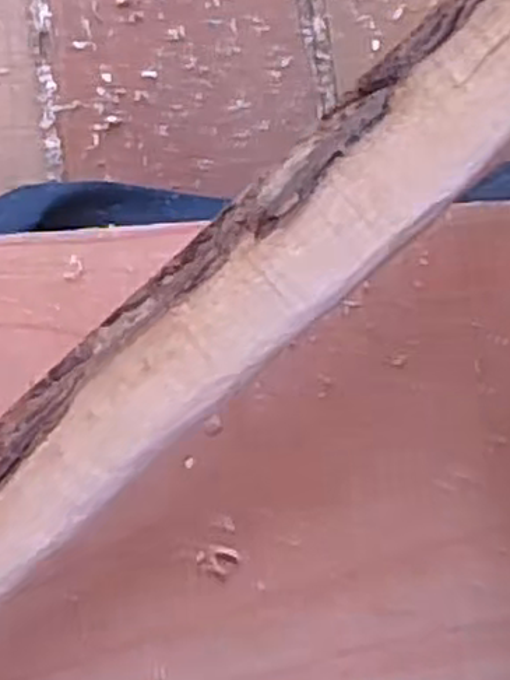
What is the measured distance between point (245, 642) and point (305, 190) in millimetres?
181

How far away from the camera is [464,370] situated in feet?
1.279

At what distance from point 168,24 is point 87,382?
353 millimetres

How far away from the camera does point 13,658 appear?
36.8cm

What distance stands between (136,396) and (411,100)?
0.120 metres

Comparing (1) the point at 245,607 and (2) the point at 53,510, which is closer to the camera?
(2) the point at 53,510

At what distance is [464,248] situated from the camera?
0.384 meters

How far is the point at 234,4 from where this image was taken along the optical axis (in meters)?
0.581

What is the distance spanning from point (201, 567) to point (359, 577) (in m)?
0.060

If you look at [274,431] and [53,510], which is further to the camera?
[274,431]

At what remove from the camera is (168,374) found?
11.47 inches

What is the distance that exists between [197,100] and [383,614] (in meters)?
0.329

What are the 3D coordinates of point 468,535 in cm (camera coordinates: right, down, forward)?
(8.2, 7.4, 39.4)

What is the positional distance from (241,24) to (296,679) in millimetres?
377

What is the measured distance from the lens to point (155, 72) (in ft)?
1.912

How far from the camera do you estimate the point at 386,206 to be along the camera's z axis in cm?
28.6

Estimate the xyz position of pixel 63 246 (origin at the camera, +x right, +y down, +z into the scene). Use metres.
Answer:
(-0.072, -0.035, 0.361)

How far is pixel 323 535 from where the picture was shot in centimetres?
38.5

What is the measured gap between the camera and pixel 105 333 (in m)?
0.300

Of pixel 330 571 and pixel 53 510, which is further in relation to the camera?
pixel 330 571

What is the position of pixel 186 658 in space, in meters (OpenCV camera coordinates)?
(-0.026, 0.116, 0.380)
